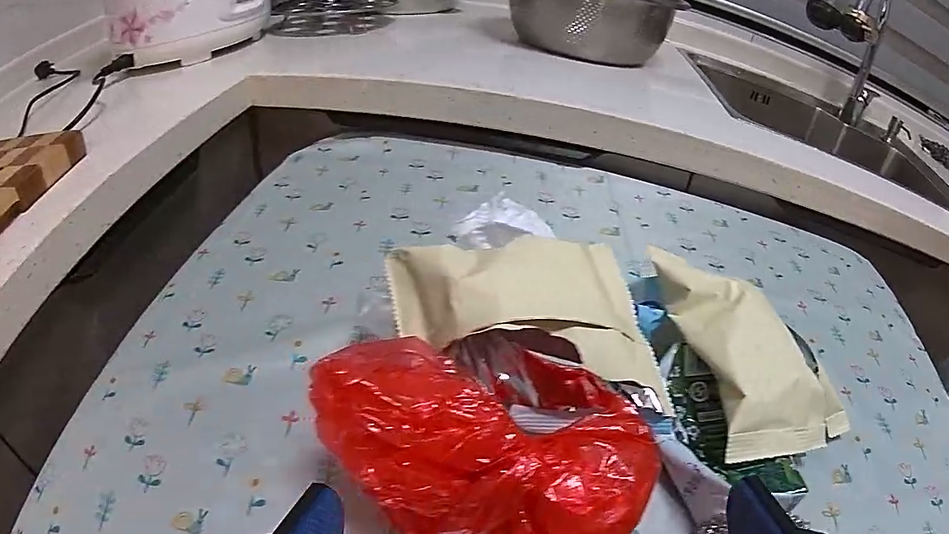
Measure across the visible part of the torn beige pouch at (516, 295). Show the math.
Actual span ~ 13.5 cm
Edge pixels: (385, 261), (637, 327)
Apparent span = sqrt((637 - 385)**2 + (327 - 261)**2) = 260 px
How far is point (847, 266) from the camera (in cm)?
48.0
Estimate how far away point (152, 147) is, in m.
0.316
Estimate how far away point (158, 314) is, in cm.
28.8
